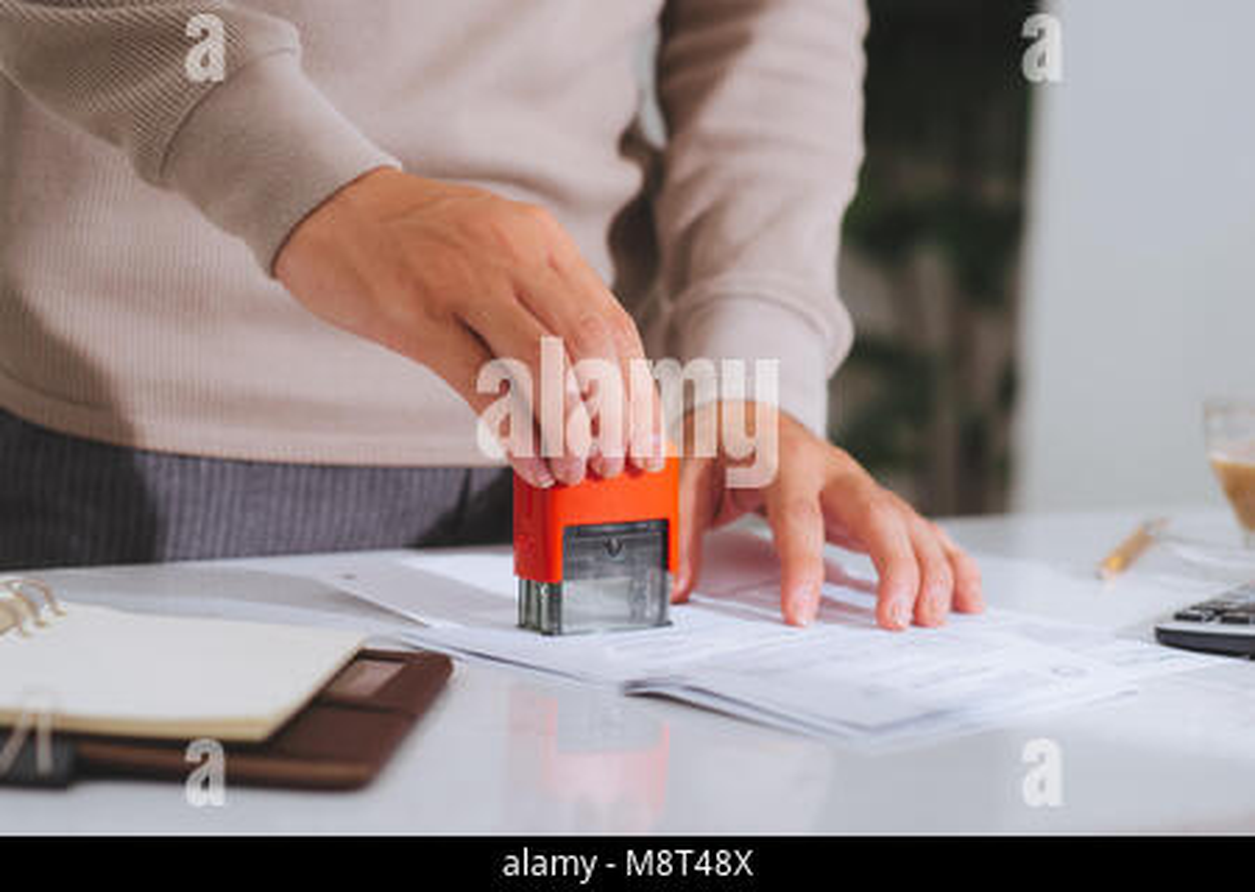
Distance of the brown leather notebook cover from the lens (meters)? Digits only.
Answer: 0.764
